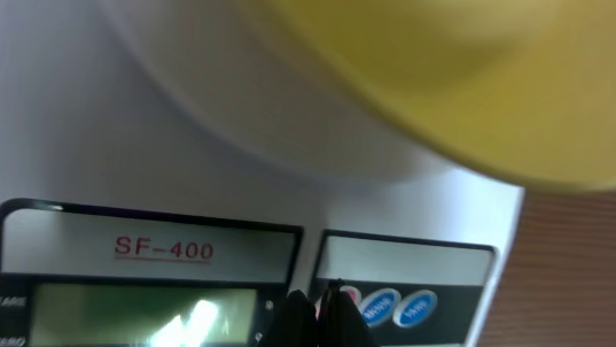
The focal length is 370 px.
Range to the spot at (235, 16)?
8.3 cm
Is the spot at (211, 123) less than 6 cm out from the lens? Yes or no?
no
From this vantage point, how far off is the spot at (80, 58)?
7.7 cm
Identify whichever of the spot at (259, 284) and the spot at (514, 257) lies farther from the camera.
the spot at (514, 257)
